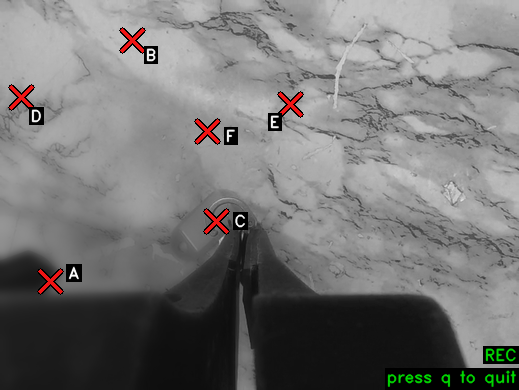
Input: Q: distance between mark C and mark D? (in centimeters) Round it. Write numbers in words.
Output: fourteen centimetres
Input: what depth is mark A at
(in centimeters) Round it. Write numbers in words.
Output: ten centimetres
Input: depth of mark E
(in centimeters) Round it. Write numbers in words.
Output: sixteen centimetres
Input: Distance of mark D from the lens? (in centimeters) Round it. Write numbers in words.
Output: nineteen centimetres
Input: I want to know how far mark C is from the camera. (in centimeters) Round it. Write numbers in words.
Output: seventeen centimetres
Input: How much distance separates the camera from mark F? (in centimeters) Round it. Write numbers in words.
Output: seventeen centimetres
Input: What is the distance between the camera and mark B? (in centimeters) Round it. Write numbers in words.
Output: eighteen centimetres
